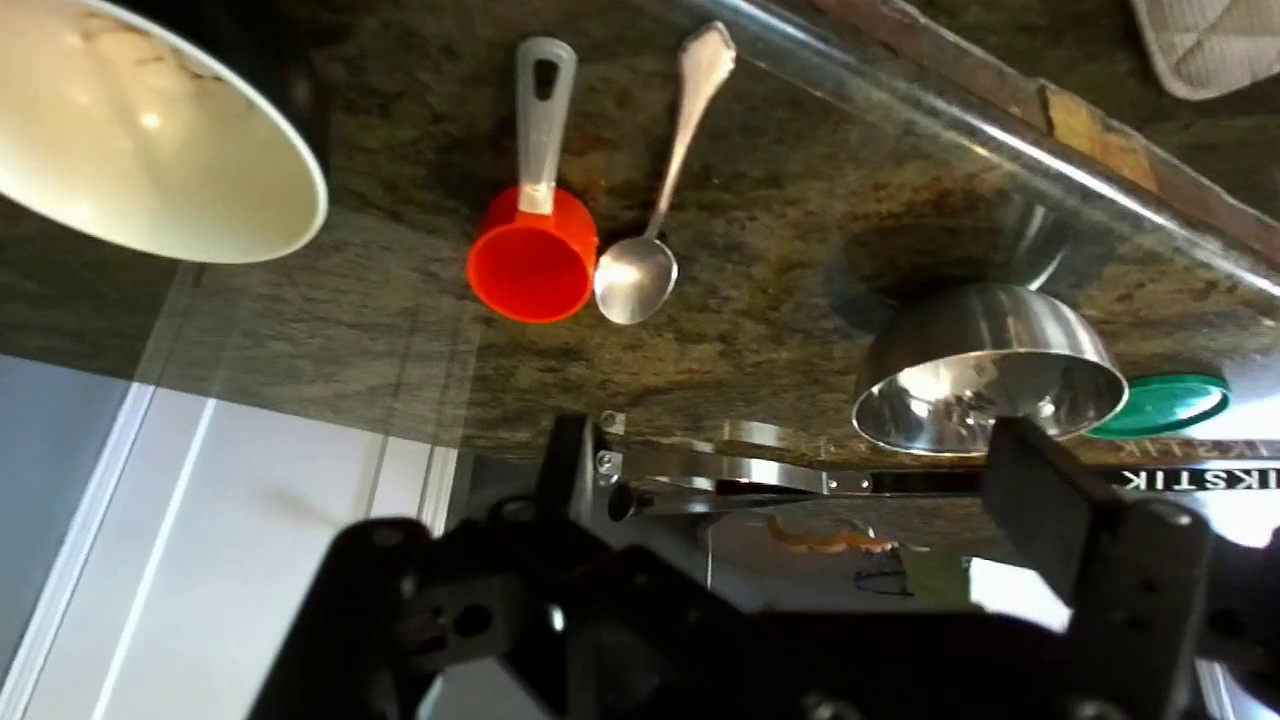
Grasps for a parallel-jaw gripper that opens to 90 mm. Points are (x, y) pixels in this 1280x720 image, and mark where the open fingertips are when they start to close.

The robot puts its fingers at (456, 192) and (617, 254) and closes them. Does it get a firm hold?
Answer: Yes

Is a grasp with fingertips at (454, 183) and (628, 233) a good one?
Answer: Yes

